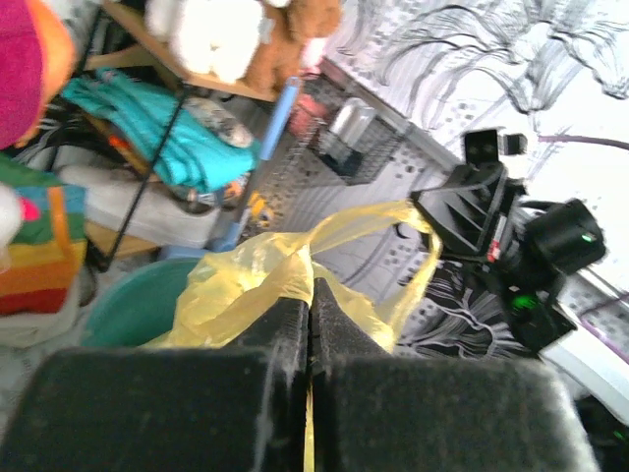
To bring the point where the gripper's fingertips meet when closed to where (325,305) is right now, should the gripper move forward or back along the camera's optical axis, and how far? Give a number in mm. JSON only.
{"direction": "back", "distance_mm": 41}

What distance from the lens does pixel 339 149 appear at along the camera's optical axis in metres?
0.772

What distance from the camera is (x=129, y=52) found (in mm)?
637

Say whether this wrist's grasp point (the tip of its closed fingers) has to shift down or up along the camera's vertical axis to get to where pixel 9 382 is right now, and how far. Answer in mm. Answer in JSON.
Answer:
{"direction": "down", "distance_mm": 152}

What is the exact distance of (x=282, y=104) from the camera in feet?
2.195

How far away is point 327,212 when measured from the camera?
983mm

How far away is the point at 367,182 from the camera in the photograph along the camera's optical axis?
0.855m

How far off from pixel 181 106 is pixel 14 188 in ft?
0.966

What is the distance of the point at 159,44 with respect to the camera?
0.511 metres

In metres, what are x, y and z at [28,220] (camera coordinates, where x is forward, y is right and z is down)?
(0.543, -0.411, -0.031)

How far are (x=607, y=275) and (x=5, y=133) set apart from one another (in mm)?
998

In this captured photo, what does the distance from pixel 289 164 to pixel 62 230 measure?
566mm

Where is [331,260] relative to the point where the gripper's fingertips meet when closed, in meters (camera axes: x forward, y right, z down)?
(0.849, 0.047, 0.031)

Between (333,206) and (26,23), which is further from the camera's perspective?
(333,206)

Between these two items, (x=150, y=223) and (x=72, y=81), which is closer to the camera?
(x=72, y=81)

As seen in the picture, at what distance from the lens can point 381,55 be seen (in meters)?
0.845

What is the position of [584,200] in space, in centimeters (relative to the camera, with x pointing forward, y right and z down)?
(70.1, 50.2, -7.8)

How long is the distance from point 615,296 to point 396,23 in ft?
2.296

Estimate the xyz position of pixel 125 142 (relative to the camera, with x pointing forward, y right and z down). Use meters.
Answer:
(0.577, -0.288, -0.152)

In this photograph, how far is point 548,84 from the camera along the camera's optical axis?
27.54 inches

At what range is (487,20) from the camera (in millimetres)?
733

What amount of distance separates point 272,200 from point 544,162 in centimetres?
65.2

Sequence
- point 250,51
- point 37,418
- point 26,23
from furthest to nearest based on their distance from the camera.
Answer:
point 250,51 > point 26,23 > point 37,418

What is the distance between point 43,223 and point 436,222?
583 millimetres

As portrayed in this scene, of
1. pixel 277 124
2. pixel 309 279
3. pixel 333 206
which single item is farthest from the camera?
pixel 333 206

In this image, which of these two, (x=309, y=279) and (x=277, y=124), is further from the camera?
(x=277, y=124)

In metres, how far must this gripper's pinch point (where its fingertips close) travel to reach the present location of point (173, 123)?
0.458
